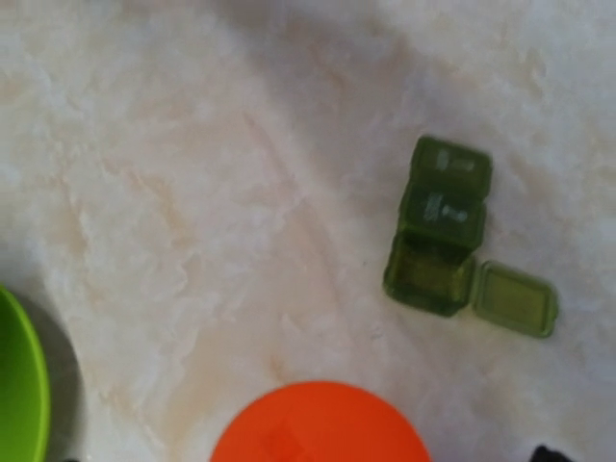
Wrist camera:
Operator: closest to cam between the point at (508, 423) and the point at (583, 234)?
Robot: The point at (508, 423)
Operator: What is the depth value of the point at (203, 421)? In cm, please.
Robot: ~20.2 cm
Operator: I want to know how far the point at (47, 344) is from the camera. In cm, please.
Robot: ~21.2 cm
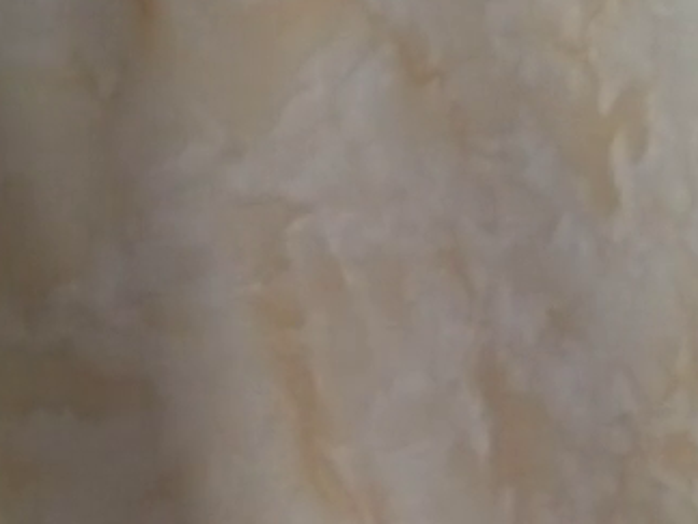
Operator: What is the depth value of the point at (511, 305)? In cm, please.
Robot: ~27.1 cm
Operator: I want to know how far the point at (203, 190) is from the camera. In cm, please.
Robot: ~24.0 cm
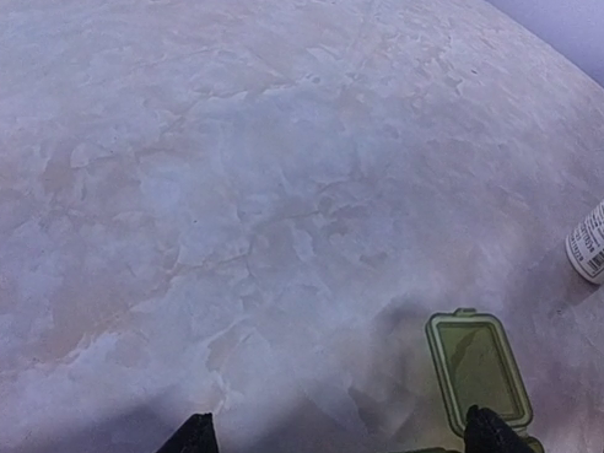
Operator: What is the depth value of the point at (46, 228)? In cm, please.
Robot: ~12.7 cm
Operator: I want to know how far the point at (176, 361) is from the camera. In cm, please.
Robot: ~11.5 cm
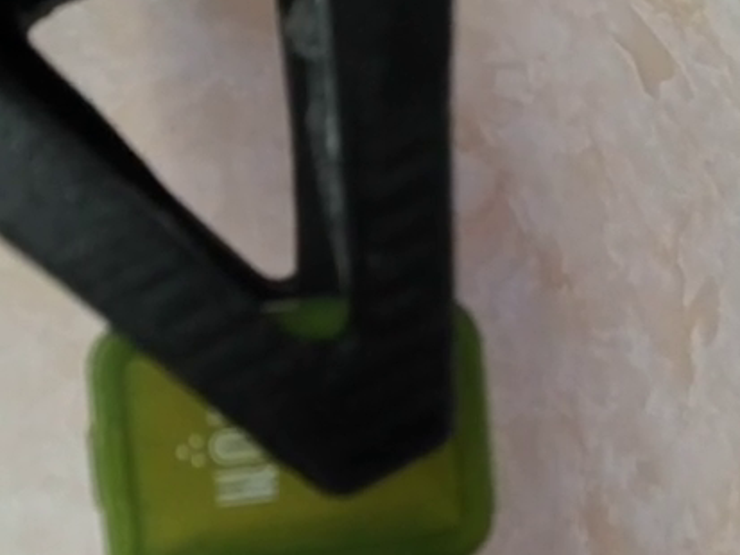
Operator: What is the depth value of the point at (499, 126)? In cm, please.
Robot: ~32.0 cm
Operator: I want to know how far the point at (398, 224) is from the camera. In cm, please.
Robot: ~8.2 cm
